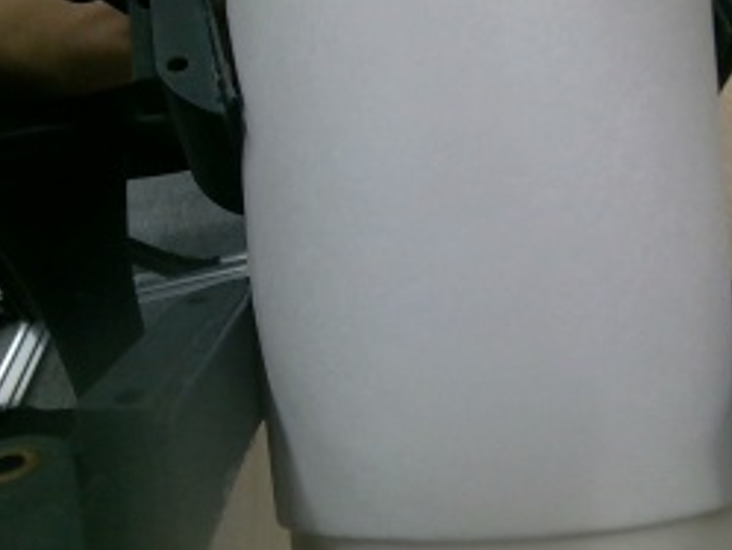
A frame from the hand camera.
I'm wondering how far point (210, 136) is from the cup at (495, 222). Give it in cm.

4.5

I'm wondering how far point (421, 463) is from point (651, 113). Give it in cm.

4.6

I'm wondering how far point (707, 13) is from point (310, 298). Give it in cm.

6.0

